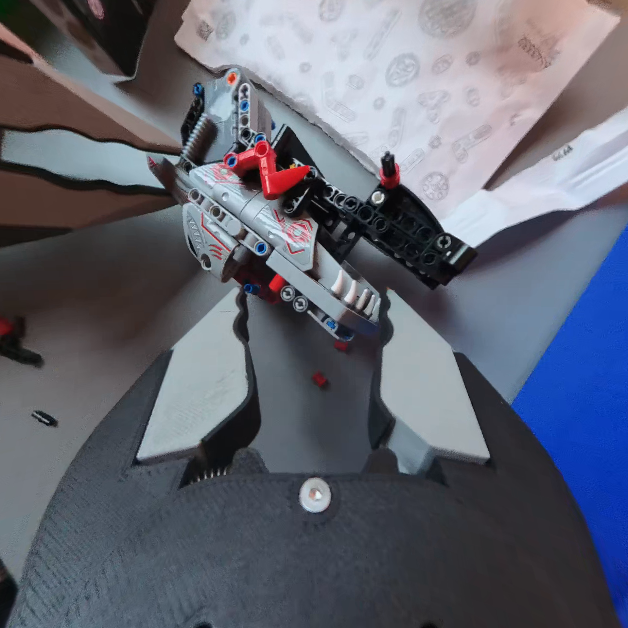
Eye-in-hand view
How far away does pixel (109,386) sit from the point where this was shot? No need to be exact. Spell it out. twenty centimetres
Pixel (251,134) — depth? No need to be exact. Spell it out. fourteen centimetres
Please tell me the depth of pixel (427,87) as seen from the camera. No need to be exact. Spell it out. seventeen centimetres
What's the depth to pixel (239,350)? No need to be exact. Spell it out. nine centimetres
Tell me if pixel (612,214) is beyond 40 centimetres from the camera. no
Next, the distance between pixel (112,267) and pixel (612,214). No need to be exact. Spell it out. thirty-five centimetres
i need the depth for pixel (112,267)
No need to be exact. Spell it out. twenty centimetres
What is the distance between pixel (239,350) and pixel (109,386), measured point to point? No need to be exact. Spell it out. seventeen centimetres
